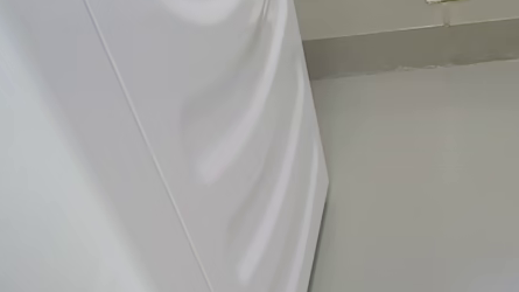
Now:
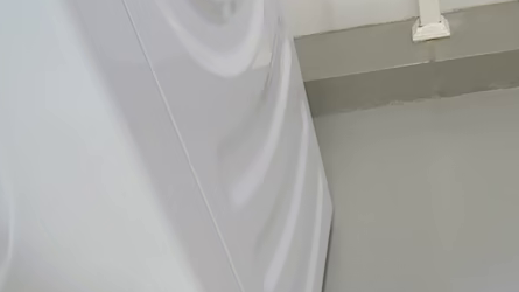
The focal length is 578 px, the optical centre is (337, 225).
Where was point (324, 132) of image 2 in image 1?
[323, 98]
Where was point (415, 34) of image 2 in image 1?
out of view
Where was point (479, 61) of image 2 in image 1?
[496, 27]
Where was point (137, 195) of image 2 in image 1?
[64, 169]
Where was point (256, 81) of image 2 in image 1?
[240, 34]
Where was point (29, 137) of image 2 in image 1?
out of view
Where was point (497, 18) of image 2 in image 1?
out of view
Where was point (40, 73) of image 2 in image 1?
out of view
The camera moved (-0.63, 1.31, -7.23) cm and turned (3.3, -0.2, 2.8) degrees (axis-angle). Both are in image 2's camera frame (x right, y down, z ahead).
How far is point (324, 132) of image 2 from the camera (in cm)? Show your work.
Match in image 1: (323, 98)
Lens distortion: small
Without the rotation = (323, 98) rotated by (-3.3, 0.2, -2.8) degrees = (320, 133)
Parallax in x = 320 - 324 = -4 px, too small to triangulate
Depth ≈ 105.0 cm
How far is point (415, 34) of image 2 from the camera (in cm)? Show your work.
Match in image 1: out of view, so can't triangulate
Depth ≈ 107.1 cm
